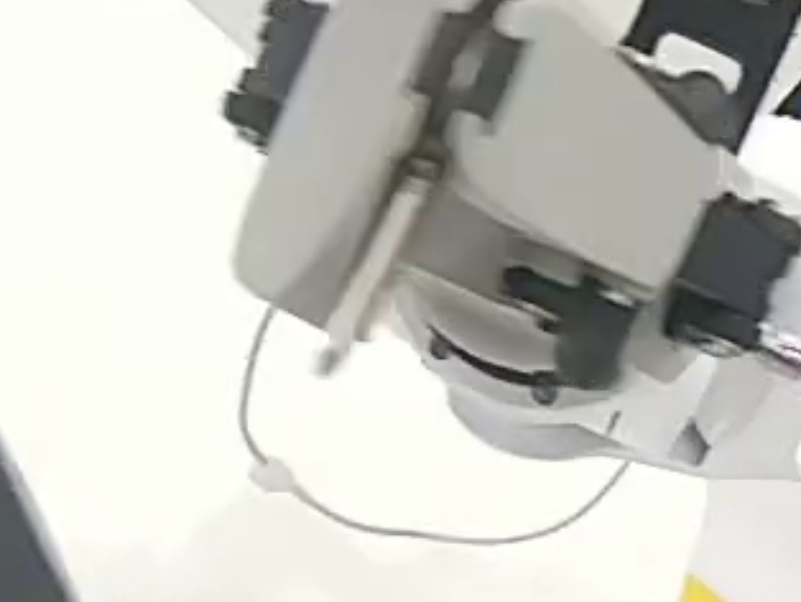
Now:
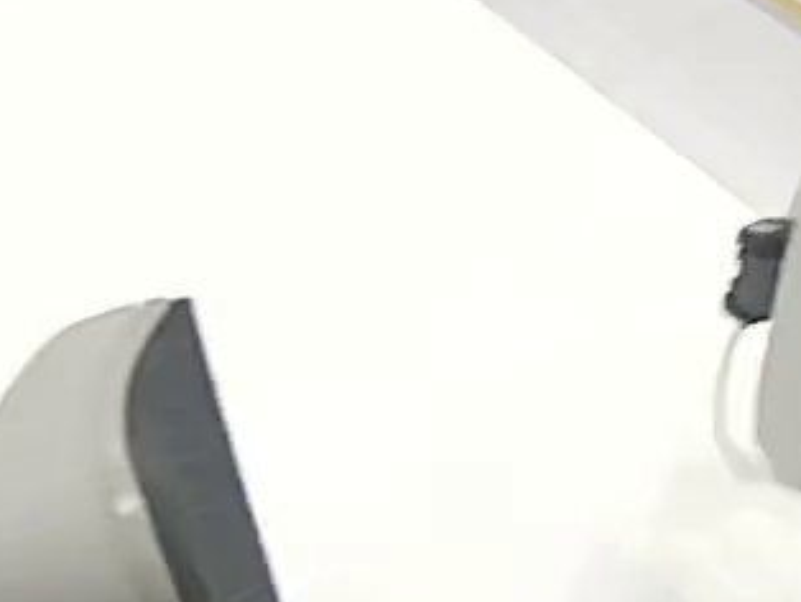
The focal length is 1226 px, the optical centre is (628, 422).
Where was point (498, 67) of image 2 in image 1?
[123, 5]
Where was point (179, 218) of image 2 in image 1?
out of view
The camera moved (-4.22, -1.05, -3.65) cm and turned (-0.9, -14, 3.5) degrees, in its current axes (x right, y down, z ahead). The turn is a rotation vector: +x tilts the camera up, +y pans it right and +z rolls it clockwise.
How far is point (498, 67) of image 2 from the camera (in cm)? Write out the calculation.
In image 1: (123, 5)
Lens distortion: too large to triangulate
Estimated depth ≈ 71.7 cm
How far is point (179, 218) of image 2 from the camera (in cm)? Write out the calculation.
In image 1: out of view, so can't triangulate
Estimated depth ≈ 49.7 cm
